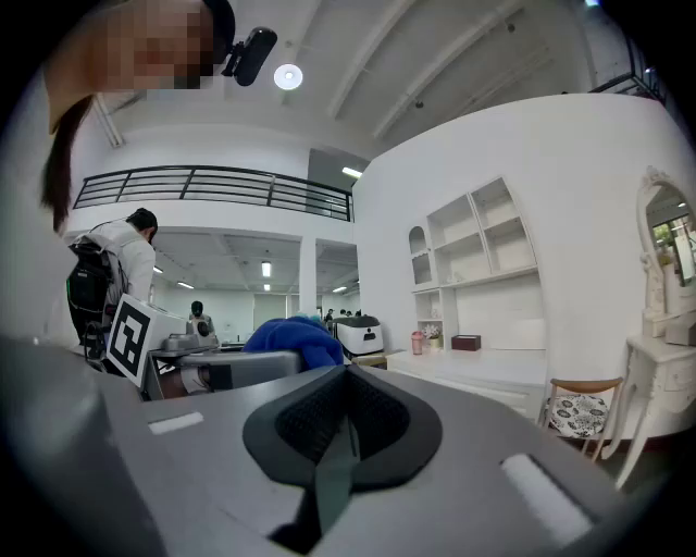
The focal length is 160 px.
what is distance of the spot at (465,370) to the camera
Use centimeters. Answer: 70.3 centimeters
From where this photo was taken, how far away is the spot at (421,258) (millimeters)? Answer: 1361 millimeters
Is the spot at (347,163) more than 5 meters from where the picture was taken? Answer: no
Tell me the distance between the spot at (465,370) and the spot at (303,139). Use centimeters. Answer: 458.2 centimeters
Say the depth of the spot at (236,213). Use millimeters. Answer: 2053 millimeters
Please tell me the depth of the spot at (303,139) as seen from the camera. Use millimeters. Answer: 2942 millimeters
